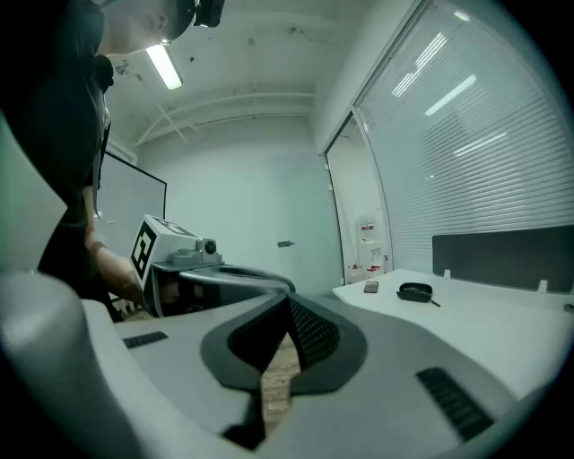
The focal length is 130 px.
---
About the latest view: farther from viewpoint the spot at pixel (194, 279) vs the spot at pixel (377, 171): The spot at pixel (377, 171)
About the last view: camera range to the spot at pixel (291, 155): 1.92 m
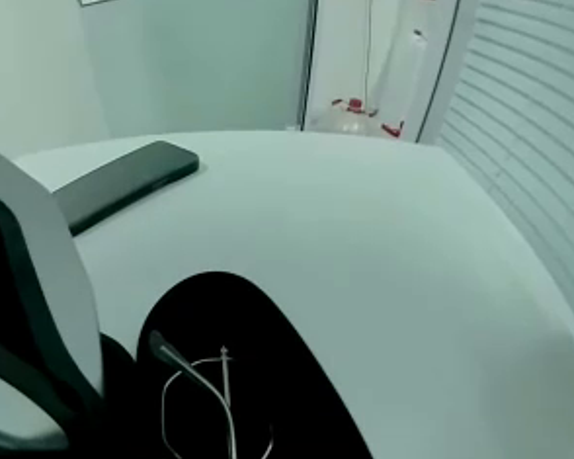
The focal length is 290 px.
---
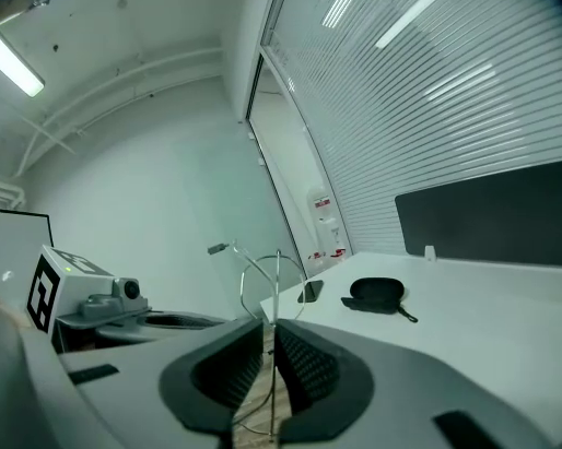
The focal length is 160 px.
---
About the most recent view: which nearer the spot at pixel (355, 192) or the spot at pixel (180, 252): The spot at pixel (355, 192)
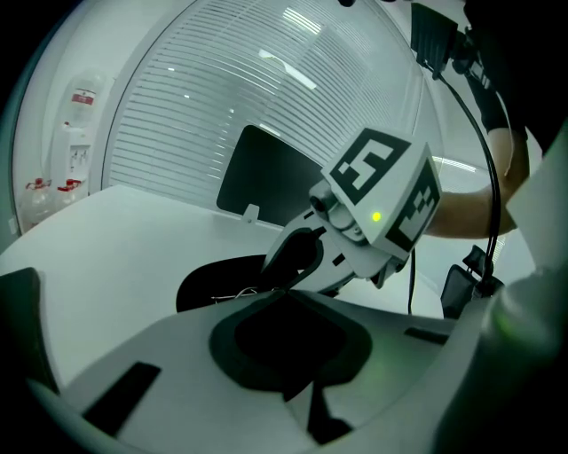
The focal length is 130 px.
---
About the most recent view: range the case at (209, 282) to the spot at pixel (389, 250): 0.16 m
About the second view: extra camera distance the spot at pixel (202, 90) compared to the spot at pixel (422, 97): 0.73 m
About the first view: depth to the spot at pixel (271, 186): 1.83 m
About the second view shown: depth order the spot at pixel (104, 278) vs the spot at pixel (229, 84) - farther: The spot at pixel (229, 84)
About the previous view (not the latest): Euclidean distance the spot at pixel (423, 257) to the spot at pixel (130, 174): 2.43 m
